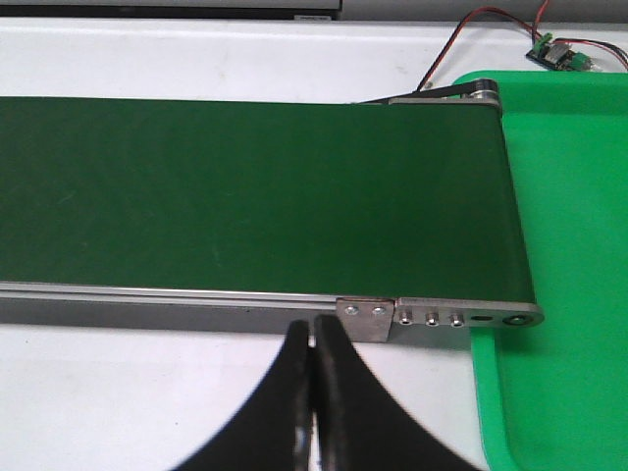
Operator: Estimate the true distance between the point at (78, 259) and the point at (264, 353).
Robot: approximately 13.2 centimeters
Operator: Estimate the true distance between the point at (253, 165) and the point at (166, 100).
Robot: approximately 9.1 centimeters
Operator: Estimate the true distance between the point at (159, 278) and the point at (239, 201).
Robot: approximately 6.8 centimeters
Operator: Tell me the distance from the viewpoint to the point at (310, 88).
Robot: approximately 45.8 centimeters
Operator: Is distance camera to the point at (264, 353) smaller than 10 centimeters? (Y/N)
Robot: N
